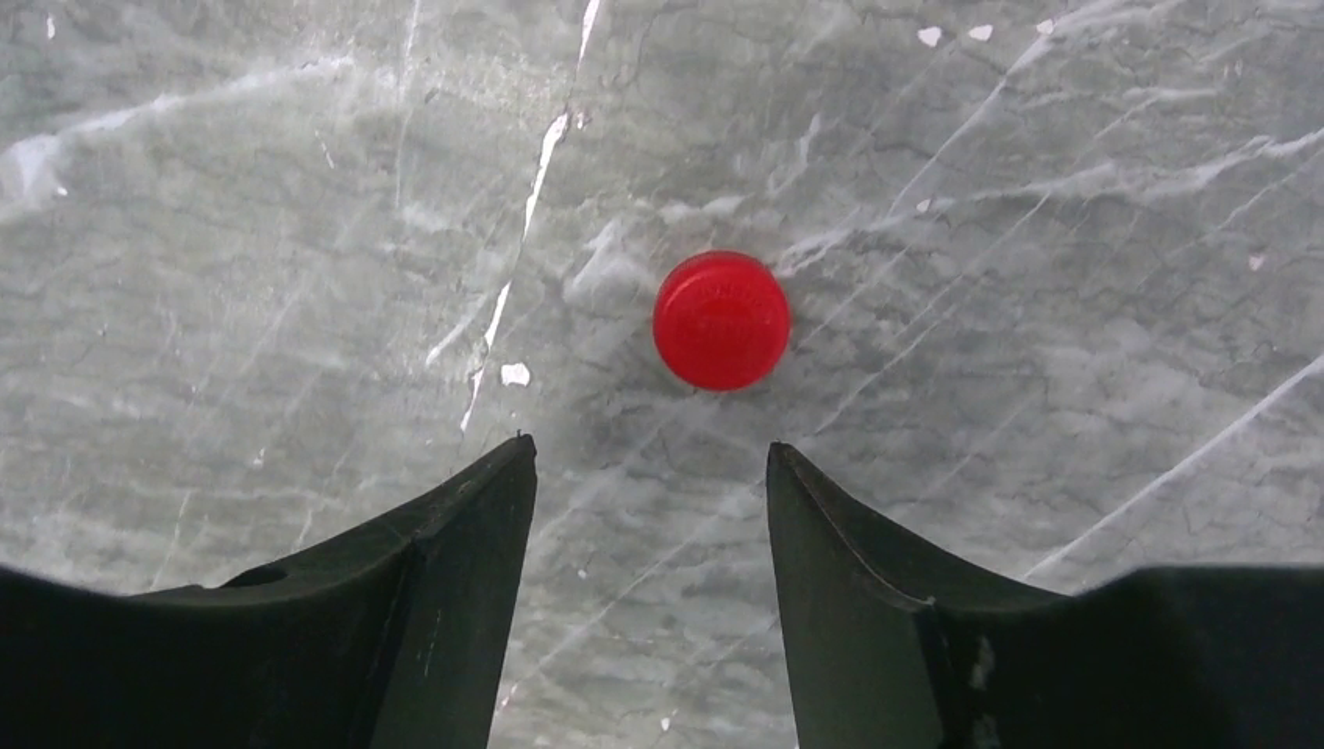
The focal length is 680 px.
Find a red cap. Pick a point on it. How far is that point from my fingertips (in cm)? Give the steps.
Where the fingertips would meet: at (647, 456), depth ≈ 14.9 cm
Red cap: at (723, 311), depth ≈ 15.4 cm
Forward = object depth − fingertip depth = 15.4 − 14.9 = 0.5 cm
Right of the fingertips ≈ 1.7 cm
Down from the fingertips ≈ -3.2 cm
Straight-line distance = √(forward² + right² + down²) = √(0.5² + 1.7² + (-3.2)²) = 3.7 cm
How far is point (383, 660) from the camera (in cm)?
7.5
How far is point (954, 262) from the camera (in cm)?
15.9
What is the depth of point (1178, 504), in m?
0.177
